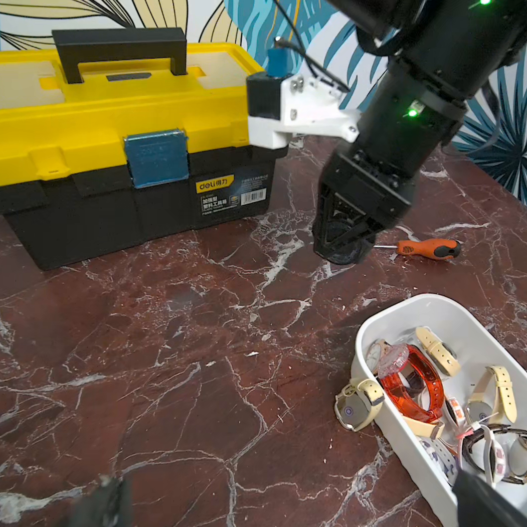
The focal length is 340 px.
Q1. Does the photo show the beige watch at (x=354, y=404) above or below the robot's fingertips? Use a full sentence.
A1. In the photo, the beige watch at (x=354, y=404) is above the robot's fingertips.

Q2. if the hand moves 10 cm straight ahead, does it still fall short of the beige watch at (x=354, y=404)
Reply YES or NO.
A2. YES

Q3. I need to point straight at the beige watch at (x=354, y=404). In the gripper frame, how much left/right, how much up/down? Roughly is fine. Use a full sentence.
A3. The sideways and vertical offset from the gripper's axis to the beige watch at (x=354, y=404) is 7 cm right and 16 cm down.

